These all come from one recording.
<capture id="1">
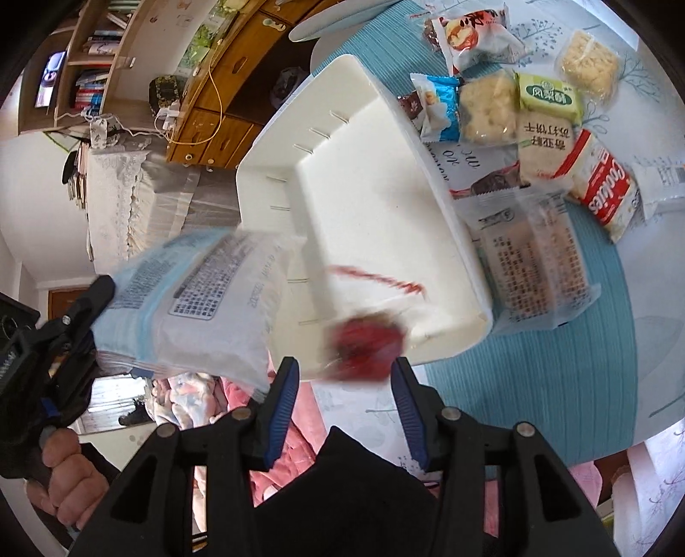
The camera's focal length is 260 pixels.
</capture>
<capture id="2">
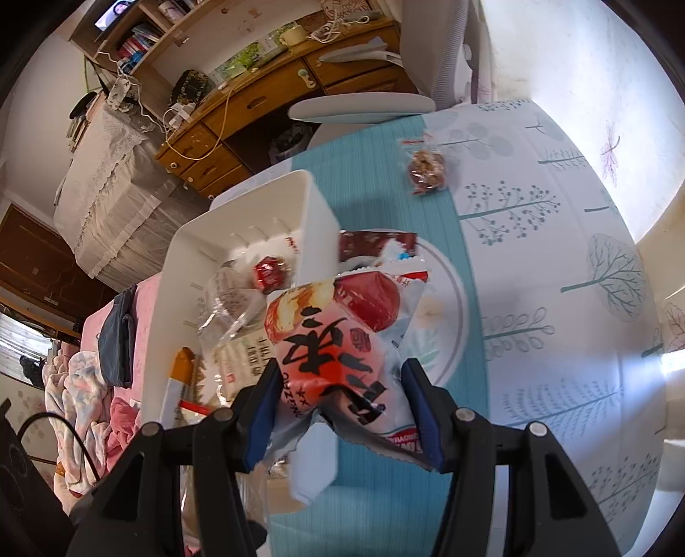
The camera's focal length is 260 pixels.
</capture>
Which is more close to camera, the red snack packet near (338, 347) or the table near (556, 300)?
The red snack packet is nearer.
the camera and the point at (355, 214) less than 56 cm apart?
Yes.
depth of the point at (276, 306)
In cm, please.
It's about 11.5 cm away.
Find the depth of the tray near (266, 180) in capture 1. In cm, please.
The depth is 36.8 cm.
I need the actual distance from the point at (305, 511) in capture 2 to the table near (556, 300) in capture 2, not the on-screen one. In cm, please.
Looks like 32.4 cm.
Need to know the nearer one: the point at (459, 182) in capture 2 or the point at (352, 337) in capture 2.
The point at (352, 337) in capture 2, by the look of it.
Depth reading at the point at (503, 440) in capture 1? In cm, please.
6.4 cm.
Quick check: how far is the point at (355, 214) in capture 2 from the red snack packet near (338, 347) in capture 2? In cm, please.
I get 24.4 cm.
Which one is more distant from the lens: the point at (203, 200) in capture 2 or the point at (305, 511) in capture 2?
The point at (203, 200) in capture 2 is further away.
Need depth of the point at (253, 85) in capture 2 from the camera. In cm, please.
Roughly 68.5 cm.
